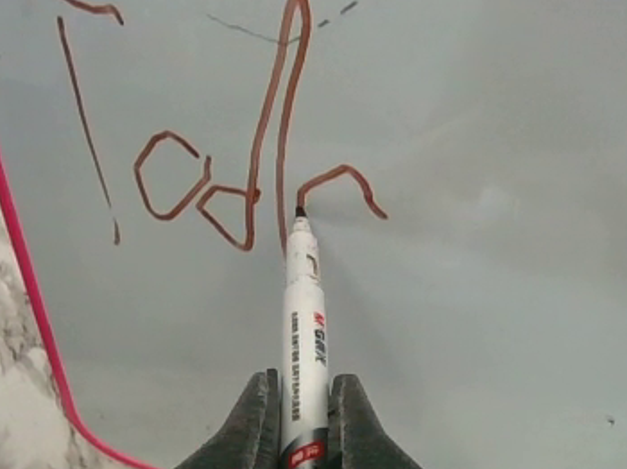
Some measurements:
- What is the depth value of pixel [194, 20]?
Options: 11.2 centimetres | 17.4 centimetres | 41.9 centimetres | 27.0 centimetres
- 17.4 centimetres
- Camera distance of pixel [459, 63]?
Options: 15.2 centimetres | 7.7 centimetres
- 15.2 centimetres
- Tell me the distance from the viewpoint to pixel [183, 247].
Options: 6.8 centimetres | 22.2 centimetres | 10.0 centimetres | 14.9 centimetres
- 22.2 centimetres
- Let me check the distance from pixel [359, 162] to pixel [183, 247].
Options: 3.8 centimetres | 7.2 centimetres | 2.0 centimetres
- 7.2 centimetres
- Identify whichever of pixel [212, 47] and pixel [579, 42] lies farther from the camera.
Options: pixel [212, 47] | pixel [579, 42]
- pixel [212, 47]
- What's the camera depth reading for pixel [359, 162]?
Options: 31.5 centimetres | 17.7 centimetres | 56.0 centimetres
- 17.7 centimetres
